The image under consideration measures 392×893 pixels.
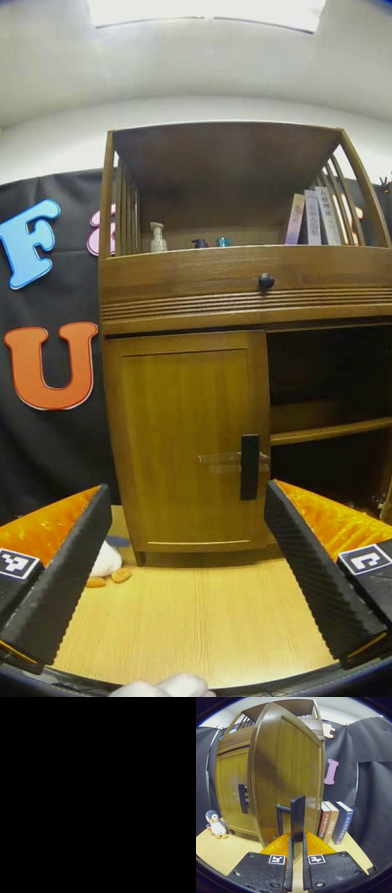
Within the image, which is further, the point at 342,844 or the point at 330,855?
the point at 342,844

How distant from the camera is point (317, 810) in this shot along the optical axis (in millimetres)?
338

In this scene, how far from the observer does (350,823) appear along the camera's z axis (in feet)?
3.048

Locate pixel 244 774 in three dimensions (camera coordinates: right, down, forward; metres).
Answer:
(-0.215, -0.099, 0.328)

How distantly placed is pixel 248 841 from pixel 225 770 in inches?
19.46

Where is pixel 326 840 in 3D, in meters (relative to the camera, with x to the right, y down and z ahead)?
(0.191, 0.311, 0.434)

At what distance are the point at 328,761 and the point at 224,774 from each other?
35.46 inches

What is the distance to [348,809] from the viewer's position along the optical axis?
0.376 meters

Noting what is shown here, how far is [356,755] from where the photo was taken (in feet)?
2.391

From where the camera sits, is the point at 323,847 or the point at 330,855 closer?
the point at 330,855

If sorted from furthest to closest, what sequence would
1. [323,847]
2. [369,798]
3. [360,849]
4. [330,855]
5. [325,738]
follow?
[325,738]
[369,798]
[360,849]
[323,847]
[330,855]

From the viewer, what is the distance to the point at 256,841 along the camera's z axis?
45.6cm

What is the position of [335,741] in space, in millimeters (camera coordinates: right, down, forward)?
(473, -717, 762)

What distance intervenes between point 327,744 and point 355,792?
71.5 centimetres

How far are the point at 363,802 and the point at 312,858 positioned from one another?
0.969m

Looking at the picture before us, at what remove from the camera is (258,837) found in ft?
1.630

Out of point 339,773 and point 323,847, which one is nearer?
point 323,847

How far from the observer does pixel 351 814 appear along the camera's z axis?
1.163 ft

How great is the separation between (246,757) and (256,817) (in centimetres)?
33.0

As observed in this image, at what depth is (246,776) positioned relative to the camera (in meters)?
0.329

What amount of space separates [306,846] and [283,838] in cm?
3.9

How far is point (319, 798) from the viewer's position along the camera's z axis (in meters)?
0.328

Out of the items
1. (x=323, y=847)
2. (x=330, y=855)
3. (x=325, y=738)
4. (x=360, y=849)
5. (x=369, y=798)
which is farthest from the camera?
(x=325, y=738)
